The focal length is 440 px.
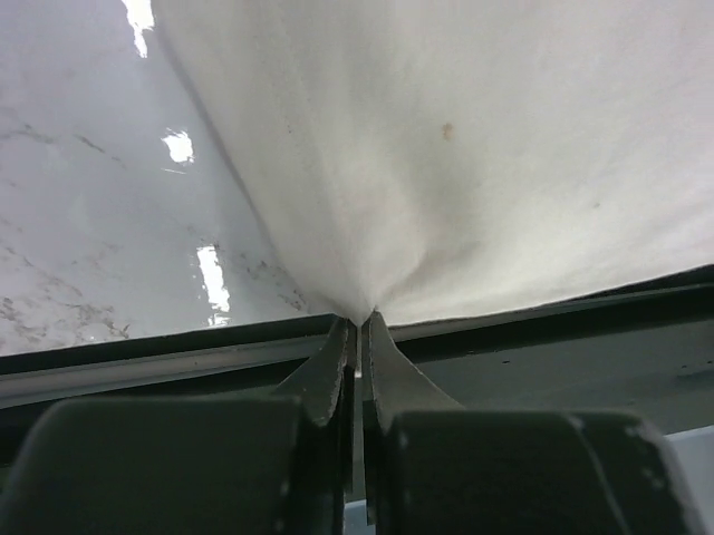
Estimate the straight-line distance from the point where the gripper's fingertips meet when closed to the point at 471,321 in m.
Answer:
0.053

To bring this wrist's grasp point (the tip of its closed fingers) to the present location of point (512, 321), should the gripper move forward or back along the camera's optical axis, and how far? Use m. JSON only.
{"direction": "forward", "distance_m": 0.034}

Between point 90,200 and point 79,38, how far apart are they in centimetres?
3.6

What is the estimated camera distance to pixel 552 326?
18.5 centimetres

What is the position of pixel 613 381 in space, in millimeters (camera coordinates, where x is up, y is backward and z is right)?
(-56, -217, 125)

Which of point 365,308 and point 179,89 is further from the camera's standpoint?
point 365,308

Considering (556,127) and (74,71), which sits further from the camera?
(556,127)

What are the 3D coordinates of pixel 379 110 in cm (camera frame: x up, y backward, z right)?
(3.8, -10.4, 0.4)

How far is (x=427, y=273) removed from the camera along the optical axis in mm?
140

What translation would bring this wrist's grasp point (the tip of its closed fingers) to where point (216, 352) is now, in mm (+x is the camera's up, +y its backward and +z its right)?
(-10, -1, -49)

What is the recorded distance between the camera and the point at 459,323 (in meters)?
0.176

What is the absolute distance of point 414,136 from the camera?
0.110 meters

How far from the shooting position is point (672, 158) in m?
0.133

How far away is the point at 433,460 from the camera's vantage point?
0.031 metres

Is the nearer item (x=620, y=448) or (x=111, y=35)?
(x=620, y=448)

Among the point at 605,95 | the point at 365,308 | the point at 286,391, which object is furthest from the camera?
the point at 365,308

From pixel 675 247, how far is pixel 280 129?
149 mm

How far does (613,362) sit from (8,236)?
23.3 centimetres

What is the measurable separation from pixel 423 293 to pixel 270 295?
4.9cm

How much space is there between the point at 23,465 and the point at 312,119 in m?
0.087

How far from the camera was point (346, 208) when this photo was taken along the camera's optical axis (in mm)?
119

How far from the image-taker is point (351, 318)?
0.461ft

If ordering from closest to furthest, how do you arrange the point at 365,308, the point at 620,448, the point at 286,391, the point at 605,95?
1. the point at 620,448
2. the point at 286,391
3. the point at 605,95
4. the point at 365,308

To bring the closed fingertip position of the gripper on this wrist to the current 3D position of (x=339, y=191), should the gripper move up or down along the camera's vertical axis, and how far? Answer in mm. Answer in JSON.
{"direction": "up", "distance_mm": 39}

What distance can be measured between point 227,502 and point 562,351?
189mm

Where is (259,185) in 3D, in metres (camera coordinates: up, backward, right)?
(0.021, -0.109, -0.026)

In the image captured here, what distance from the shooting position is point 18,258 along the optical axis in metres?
0.108
